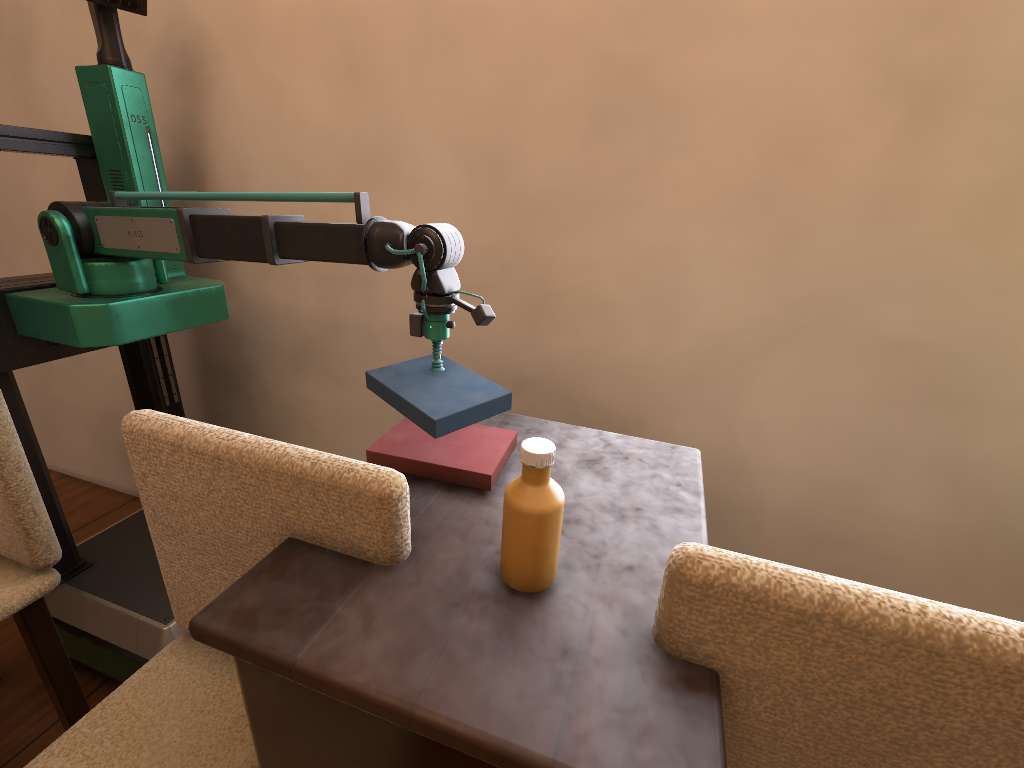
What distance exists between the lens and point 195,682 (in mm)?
732

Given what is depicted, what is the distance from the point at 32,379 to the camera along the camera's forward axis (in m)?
1.870

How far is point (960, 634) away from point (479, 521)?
50.3cm

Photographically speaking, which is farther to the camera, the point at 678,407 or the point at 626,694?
the point at 678,407

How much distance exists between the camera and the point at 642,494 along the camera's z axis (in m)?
0.749

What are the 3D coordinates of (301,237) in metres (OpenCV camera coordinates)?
(-0.339, -0.236, 0.751)

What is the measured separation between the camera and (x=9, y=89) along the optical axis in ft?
4.579

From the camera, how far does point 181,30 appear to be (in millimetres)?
1151

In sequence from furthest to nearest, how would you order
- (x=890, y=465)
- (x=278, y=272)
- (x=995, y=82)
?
(x=278, y=272) > (x=890, y=465) > (x=995, y=82)

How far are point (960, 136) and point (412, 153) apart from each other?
1019mm

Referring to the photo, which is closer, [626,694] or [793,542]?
[626,694]

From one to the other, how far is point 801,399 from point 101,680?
1837mm

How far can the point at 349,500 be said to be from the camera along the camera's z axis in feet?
1.827

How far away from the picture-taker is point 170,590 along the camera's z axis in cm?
76.2

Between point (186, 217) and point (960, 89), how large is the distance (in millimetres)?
1307

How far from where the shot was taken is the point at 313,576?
1.821 feet

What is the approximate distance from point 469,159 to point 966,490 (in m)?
1.236

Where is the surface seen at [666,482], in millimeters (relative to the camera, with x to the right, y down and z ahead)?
(260, 166, 785)

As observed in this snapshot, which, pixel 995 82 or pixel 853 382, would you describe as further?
pixel 853 382

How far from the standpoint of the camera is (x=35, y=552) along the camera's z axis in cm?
89.4

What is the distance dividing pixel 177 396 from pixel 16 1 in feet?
3.779

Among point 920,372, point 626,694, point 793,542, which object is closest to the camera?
point 626,694

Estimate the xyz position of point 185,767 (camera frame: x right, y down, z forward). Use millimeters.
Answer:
(-437, 514, 625)
